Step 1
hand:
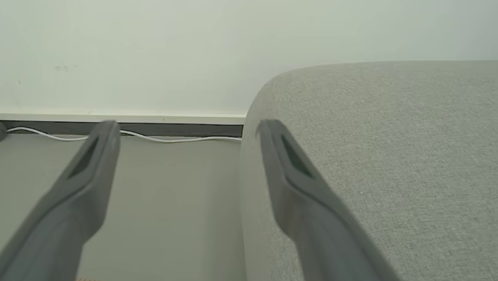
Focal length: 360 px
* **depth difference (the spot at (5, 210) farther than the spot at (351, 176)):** 13 inches
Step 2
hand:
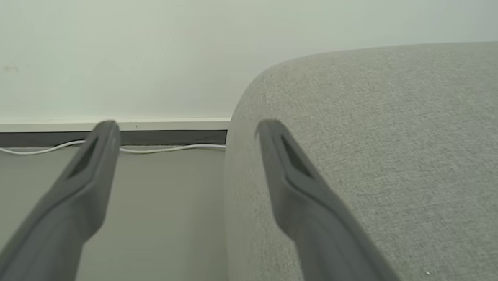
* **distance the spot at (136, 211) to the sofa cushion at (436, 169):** 20 inches
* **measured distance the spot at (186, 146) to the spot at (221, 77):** 7 inches
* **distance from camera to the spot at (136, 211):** 25 inches
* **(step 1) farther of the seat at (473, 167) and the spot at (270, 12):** the spot at (270, 12)
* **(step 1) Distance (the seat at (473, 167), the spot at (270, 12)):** 20 inches
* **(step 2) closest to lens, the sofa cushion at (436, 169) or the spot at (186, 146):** the sofa cushion at (436, 169)
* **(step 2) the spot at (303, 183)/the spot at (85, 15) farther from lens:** the spot at (85, 15)
